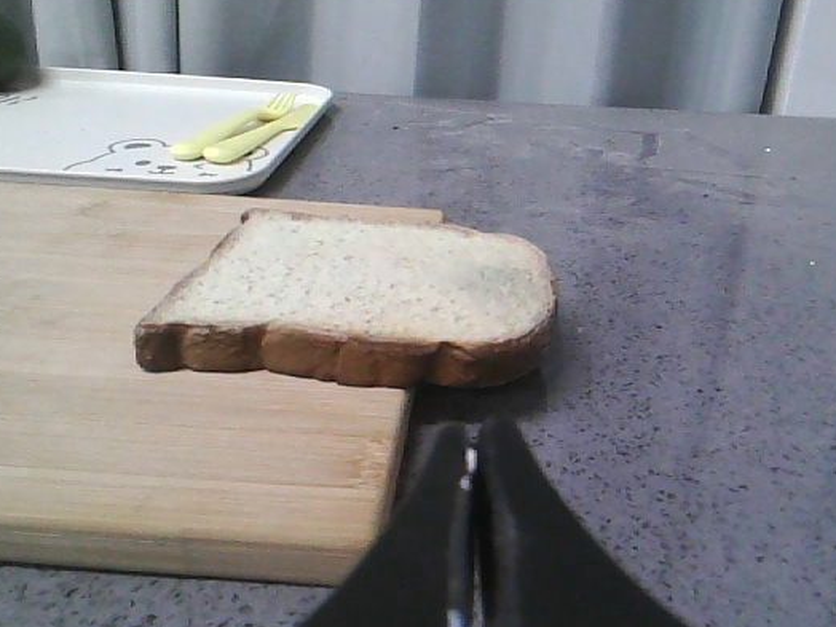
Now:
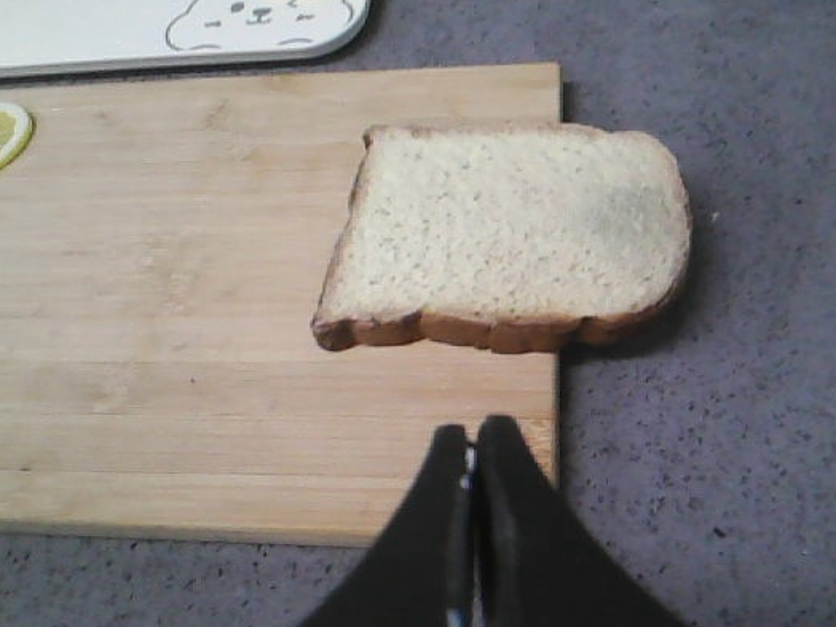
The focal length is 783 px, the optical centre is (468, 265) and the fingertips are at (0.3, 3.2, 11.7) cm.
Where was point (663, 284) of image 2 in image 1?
[525, 327]
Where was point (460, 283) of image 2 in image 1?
[314, 310]
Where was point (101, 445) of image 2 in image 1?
out of view
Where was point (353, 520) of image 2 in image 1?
[122, 514]
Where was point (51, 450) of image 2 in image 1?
out of view
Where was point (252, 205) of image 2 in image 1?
[105, 265]
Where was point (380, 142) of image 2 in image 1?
[257, 219]
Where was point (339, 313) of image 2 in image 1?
[171, 319]
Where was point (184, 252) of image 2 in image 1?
[11, 290]
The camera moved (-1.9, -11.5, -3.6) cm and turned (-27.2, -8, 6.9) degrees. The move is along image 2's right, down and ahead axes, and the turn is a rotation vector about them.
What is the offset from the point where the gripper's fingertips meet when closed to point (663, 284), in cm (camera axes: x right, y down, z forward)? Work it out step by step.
Same point in image 1: (525, 327)
Lens distortion: small
Without the rotation = (525, 327) rotated by (27.2, 8, -6.9) degrees = (632, -81)
Parallax in y = -81 − 284 = -365 px
Pixels from centre = -81 − 265 = -346 px
Depth = (focal length × move down − pixels from centre × move ahead) ÷ parallax = (783 × (-11.5) − (-346) × (-3.6)) ÷ (-365) = (-9004.5 − 1245.6) ÷ (-365) = -10250.1 ÷ (-365) = 28.1 cm
Right of the camera = (x − centre x) × depth ÷ focal length = (663 − 468) × 28.1 ÷ 783 = 7.0 cm
Down from the camera = (y − centre y) × depth ÷ focal length = (284 − 265) × 28.1 ÷ 783 = 0.7 cm
From the fingertips = (right, down, depth) − fingertips = (7.0, 0.7, 28.1) − (0.3, 3.2, 11.7) = (6.7, -2.5, 16.4) cm
Between the fingers? no
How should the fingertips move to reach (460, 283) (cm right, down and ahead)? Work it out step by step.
Same point in image 1: (314, 310)
Lens distortion: small
Without the rotation = (314, 310) rotated by (27.2, 8, -6.9) degrees = (402, -65)
Parallax in y = -65 − 283 = -348 px
Pixels from centre = -65 − 265 = -330 px
Depth = (focal length × move down − pixels from centre × move ahead) ÷ parallax = (783 × (-11.5) − (-330) × (-3.6)) ÷ (-348) = (-9004.5 − 1188) ÷ (-348) = -10192.5 ÷ (-348) = 29.3 cm
Right of the camera = (x − centre x) × depth ÷ focal length = (460 − 468) × 29.3 ÷ 783 = -0.3 cm
Down from the camera = (y − centre y) × depth ÷ focal length = (283 − 265) × 29.3 ÷ 783 = 0.7 cm
From the fingertips = (right, down, depth) − fingertips = (-0.3, 0.7, 29.3) − (0.3, 3.2, 11.7) = (-0.6, -2.5, 17.6) cm
Between the fingers? no
